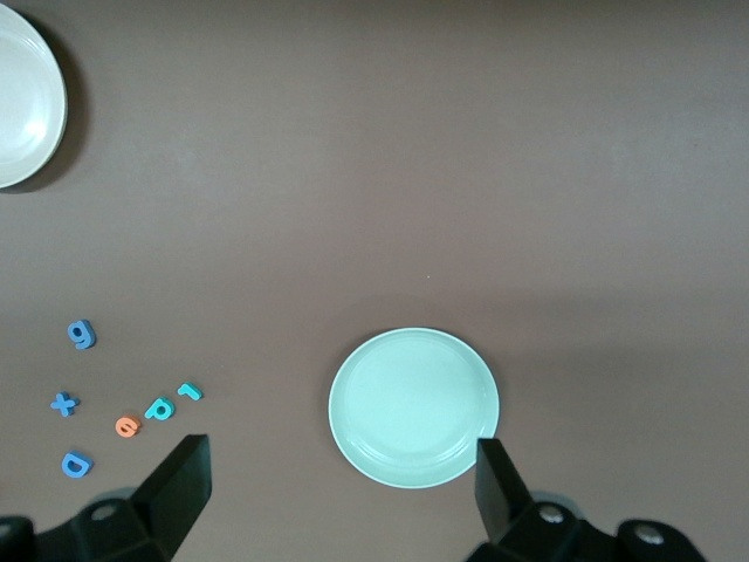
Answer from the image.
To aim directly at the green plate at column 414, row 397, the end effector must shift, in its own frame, down.
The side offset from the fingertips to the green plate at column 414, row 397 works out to 2 inches to the right.
